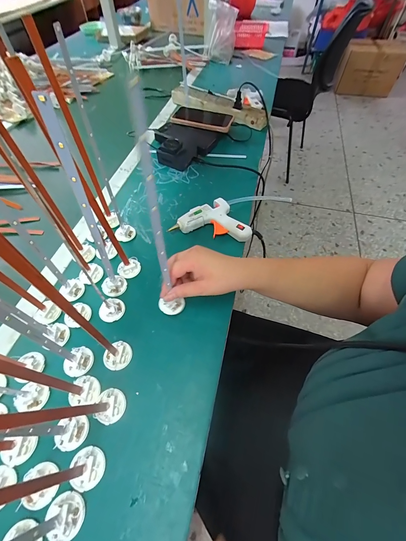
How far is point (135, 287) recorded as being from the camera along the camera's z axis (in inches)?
16.11

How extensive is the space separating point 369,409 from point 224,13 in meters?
1.12

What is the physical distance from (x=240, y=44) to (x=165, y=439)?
4.420 feet

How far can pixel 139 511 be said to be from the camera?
25.7cm

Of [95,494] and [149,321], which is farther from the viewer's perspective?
[149,321]

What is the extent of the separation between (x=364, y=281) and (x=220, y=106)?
0.62 m

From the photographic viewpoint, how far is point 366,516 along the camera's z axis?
0.488 ft

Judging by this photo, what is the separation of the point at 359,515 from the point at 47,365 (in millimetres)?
365

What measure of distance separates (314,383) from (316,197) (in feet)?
5.36

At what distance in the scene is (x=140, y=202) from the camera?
522 millimetres

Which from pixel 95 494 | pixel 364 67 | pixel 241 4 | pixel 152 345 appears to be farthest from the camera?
pixel 364 67

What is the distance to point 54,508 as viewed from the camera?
0.807ft

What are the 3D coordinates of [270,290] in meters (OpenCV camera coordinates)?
(0.099, 0.029, 0.356)

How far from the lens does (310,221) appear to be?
146.4cm

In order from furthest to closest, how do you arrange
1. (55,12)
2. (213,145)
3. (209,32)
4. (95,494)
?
(55,12), (209,32), (213,145), (95,494)

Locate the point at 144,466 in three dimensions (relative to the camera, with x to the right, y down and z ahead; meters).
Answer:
(-0.067, 0.225, 0.278)

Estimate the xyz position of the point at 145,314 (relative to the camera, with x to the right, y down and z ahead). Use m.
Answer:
(-0.090, 0.070, 0.380)

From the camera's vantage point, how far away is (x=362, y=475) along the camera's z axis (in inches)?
6.35

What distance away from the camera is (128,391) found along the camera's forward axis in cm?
32.0

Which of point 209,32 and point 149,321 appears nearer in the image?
point 149,321

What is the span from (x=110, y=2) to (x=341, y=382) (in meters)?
1.34

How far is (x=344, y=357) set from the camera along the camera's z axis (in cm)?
22.4

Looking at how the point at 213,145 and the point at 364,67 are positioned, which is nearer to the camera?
the point at 213,145
